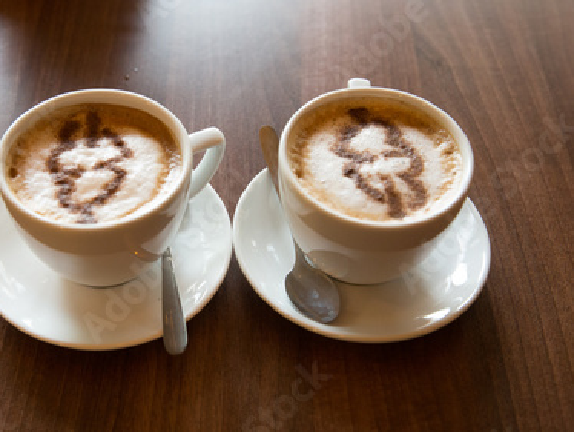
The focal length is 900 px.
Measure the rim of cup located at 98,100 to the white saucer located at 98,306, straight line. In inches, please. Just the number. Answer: 4.8
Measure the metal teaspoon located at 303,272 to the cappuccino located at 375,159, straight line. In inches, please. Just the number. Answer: 3.0
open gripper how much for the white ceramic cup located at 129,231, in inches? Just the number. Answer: 4.0
